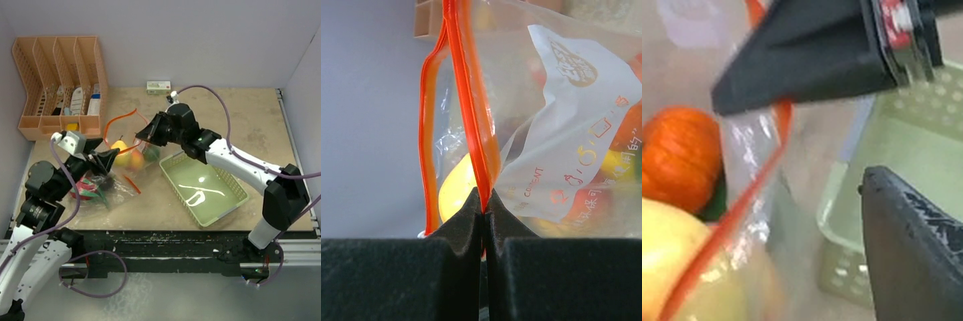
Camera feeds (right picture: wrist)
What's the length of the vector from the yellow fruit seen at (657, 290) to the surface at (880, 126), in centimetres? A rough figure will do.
Somewhere around 37 cm.
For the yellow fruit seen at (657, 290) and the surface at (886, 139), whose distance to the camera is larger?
The surface at (886, 139), I'd say.
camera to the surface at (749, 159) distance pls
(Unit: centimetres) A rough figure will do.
About 28 cm from the camera.
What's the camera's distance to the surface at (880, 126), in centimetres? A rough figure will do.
Approximately 60 cm.
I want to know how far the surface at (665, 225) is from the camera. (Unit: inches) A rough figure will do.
I'd say 11 in.
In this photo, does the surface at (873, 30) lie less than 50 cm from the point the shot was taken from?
yep
